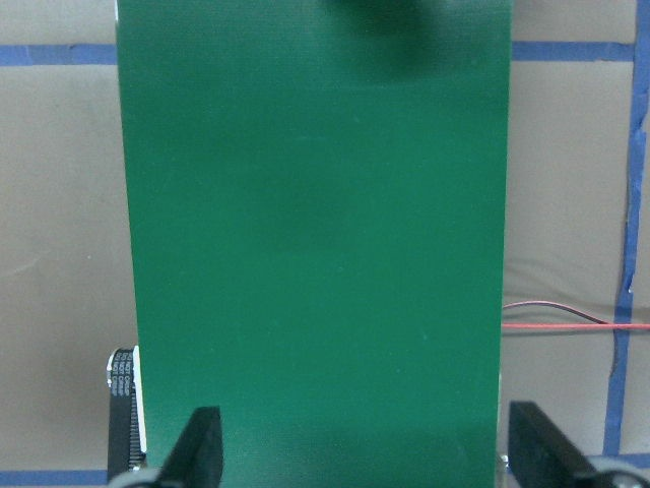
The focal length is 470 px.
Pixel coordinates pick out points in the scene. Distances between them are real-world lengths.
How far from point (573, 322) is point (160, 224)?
0.226 metres

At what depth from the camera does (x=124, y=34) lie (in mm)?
172

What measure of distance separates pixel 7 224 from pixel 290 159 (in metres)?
0.176

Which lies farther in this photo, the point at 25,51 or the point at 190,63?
the point at 25,51

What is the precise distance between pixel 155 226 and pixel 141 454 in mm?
105

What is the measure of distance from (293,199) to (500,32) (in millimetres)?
99

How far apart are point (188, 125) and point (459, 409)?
156mm

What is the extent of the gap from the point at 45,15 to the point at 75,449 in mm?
239

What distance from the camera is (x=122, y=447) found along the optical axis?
21.2cm

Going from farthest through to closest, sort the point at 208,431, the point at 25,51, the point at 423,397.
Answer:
the point at 25,51 > the point at 423,397 > the point at 208,431

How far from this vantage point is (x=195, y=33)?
6.79 inches

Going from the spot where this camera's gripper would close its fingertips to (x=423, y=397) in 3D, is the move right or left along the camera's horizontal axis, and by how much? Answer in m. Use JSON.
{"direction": "right", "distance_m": 0.028}

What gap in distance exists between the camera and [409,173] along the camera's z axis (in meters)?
0.181

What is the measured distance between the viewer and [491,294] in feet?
0.614

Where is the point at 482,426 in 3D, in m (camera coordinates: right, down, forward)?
(0.065, 0.075, 0.196)

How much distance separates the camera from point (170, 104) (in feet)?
0.576

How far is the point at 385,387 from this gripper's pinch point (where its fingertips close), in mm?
35

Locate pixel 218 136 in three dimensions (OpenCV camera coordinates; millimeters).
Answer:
(-41, -41, 178)

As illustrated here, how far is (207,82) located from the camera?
0.175 metres

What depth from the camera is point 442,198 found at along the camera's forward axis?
18.2 centimetres

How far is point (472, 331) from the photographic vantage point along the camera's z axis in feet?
0.622

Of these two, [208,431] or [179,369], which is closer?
[208,431]

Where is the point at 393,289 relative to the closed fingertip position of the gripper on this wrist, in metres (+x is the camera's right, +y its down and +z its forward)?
(0.014, -0.040, 0.027)

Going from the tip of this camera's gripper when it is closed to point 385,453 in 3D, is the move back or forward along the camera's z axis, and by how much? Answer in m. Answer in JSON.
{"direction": "forward", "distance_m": 0.038}

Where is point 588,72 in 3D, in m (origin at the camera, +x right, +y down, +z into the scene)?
(0.137, -0.090, 0.246)

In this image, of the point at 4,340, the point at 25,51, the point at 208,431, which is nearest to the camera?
the point at 208,431
